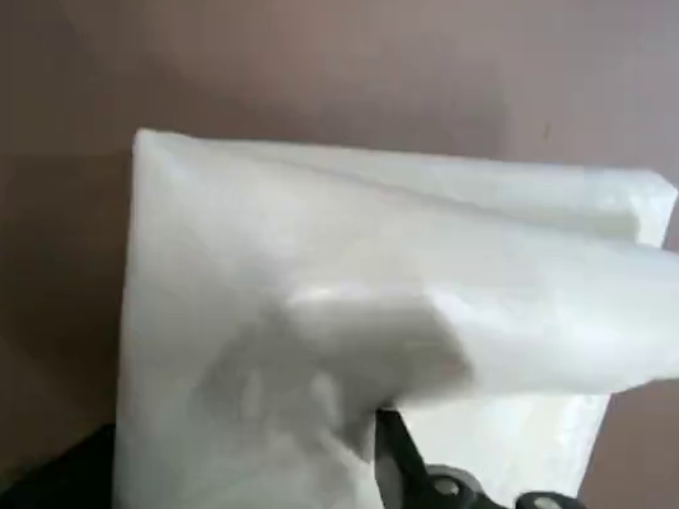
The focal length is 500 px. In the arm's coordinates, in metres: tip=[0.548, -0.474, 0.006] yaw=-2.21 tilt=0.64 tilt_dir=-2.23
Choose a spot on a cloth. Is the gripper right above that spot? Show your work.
Cloth: at (380, 281)
Where the gripper would land: (254, 422)
Error right in the picture ≈ 0.014 m
Error up in the picture ≈ 0.050 m
Picture right, in the arm's axes = (cos(yaw), sin(yaw)) = (cos(-2.21), sin(-2.21)) = (-0.597, -0.803)
Picture up, in the arm's axes = (-sin(yaw), cos(yaw)) = (0.803, -0.597)
Move = error right × picture right + error up × picture up = 0.014 × (-0.597, -0.803) + 0.050 × (0.803, -0.597) = (0.032, -0.041) m
New position = tip + move = (0.548, -0.474) + (0.032, -0.041) = (0.580, -0.515) m
Distance to move = √(0.032² + (-0.041)²) = 0.052 m
Lined up (within 0.02 m)? 0.052 ≥ 0.02, so no
